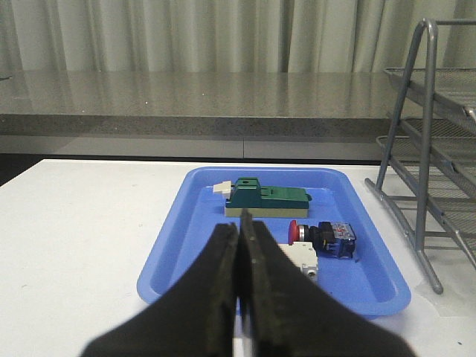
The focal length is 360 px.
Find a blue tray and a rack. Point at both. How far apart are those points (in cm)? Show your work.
Blue tray: pixel (367, 282), depth ≈ 39.3 cm
Rack: pixel (433, 159), depth ≈ 41.2 cm
Gap in the image plane ≈ 15.5 cm
Depth gap = 41.2 − 39.3 = 1.9 cm
Distance = √(gap in the image plane² + depth gap²) = √(15.5² + 1.9²) = 15.6 cm
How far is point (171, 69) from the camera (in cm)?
124.1
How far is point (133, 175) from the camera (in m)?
0.675
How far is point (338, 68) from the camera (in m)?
1.153
